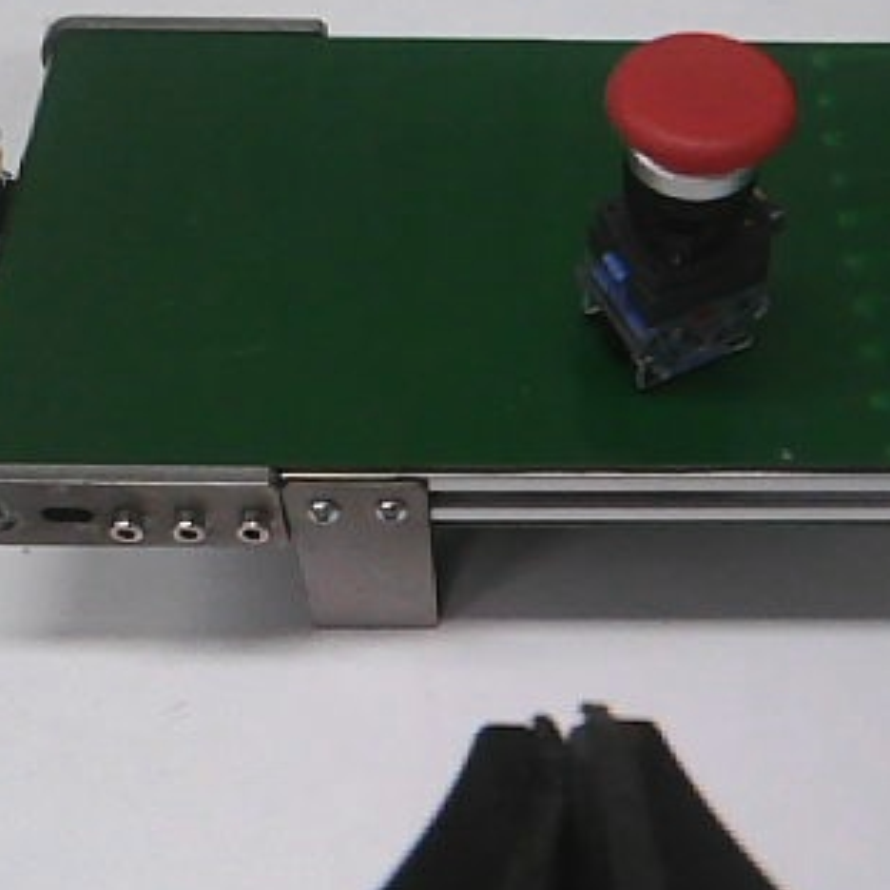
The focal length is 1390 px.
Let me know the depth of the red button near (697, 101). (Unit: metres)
0.283 m or so.
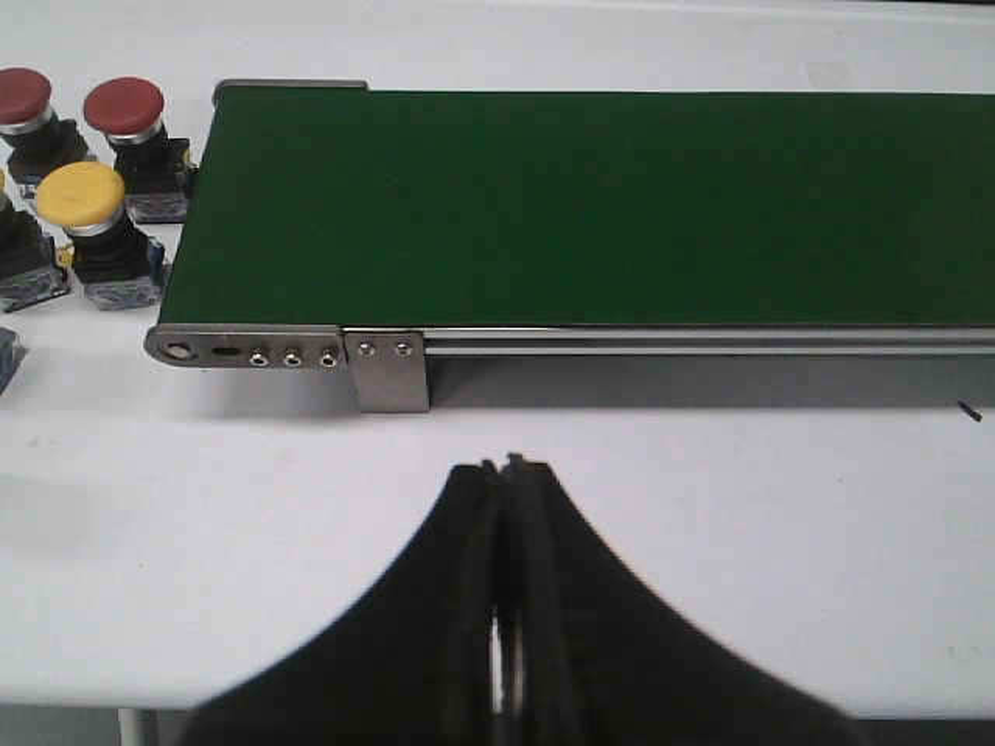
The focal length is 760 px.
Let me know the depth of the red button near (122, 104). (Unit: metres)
0.379 m or so.
